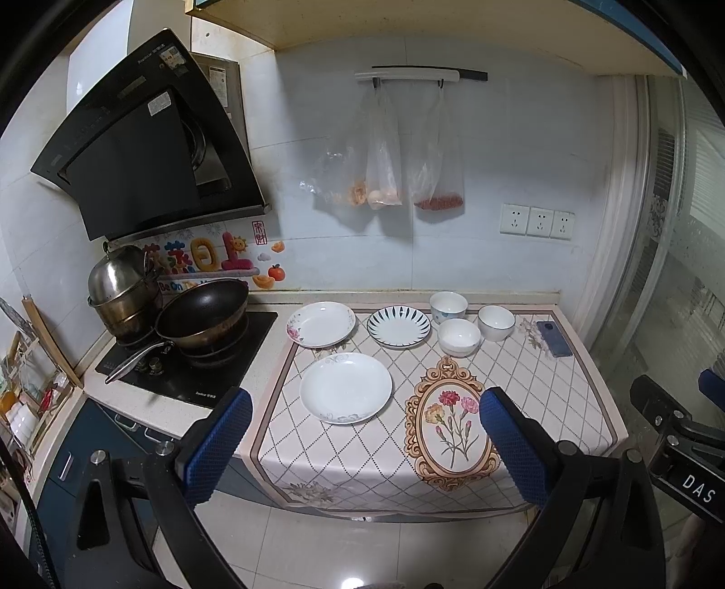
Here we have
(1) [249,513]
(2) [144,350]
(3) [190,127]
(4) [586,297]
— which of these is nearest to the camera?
(3) [190,127]

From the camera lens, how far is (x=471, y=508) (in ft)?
1.82

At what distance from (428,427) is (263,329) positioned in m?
0.57

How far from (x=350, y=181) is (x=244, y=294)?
0.43 meters

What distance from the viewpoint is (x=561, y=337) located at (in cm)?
69.5

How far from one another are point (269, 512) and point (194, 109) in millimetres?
1495

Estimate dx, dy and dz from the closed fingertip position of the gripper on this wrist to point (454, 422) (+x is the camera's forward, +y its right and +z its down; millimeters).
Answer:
(403, 194, 212)

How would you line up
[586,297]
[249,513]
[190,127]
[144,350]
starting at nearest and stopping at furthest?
[190,127], [144,350], [586,297], [249,513]

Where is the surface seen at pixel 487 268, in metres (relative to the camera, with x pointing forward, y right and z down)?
(0.808, 0.388, -0.120)

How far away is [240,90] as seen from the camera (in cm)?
53.1

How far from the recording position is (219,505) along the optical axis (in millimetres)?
957

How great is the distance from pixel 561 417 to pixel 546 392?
0.266 ft

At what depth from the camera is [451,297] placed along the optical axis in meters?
0.81

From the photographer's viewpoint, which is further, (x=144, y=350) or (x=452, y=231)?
(x=452, y=231)

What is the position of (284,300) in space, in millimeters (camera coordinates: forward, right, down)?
(938, -277, -24)

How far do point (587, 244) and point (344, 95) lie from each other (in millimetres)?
881

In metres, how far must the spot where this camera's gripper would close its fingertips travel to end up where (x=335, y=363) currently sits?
0.57

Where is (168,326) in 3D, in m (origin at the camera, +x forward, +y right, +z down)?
(0.685, -0.588, 0.059)

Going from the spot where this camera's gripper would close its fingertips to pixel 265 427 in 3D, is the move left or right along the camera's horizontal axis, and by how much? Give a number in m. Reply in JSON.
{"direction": "left", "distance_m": 0.217}

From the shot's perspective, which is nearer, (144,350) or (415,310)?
(144,350)

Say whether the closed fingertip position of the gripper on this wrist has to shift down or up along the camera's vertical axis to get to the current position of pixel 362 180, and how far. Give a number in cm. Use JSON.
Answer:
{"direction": "up", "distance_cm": 34.5}

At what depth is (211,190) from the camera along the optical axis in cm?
63.7

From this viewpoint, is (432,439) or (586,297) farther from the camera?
(586,297)

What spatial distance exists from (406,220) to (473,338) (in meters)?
0.38

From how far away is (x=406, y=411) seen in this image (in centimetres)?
57.1

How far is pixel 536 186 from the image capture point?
0.63m

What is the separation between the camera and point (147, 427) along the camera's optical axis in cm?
56.6
